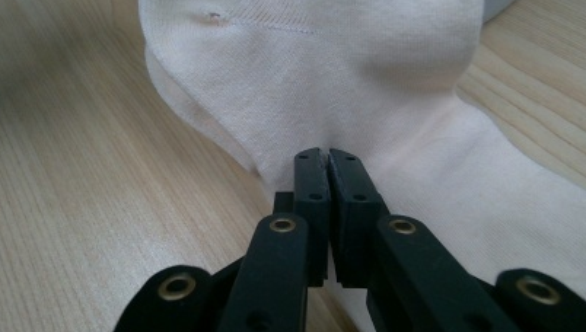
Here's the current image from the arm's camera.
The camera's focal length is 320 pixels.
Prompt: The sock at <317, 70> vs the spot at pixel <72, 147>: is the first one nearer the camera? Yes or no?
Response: yes

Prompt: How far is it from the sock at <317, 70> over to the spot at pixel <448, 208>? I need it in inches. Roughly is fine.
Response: roughly 2 inches

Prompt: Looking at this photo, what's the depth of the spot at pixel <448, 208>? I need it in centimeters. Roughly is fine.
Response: roughly 10 centimeters

